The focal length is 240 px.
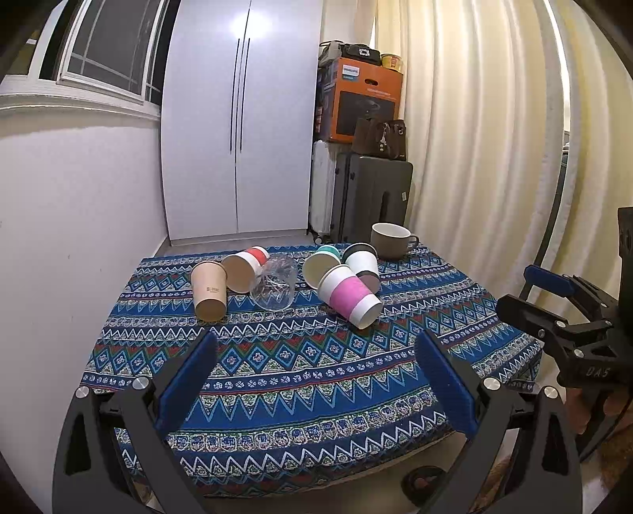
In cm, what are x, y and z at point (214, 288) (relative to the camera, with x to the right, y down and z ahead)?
(-16.1, 3.6, 35.5)

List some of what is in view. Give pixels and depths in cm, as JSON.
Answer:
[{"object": "patterned tablecloth", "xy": [316, 367], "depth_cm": 30.3}]

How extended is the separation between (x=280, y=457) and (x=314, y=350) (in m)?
0.164

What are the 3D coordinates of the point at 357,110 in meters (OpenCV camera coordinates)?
(0.225, -0.889, 1.189)

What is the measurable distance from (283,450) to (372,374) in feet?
0.506

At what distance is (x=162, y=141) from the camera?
3.803ft

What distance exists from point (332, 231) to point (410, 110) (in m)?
0.920

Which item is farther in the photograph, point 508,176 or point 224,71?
point 224,71

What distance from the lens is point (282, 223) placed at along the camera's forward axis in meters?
1.704

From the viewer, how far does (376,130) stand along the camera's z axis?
43.38 inches

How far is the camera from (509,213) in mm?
740

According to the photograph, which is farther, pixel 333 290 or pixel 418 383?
pixel 333 290

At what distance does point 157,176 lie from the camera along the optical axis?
4.037ft

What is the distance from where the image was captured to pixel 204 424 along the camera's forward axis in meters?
0.207

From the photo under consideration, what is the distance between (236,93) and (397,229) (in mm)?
1315

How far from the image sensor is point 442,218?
1.135 meters

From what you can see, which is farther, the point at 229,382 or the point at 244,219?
the point at 244,219

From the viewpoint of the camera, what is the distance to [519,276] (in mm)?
704
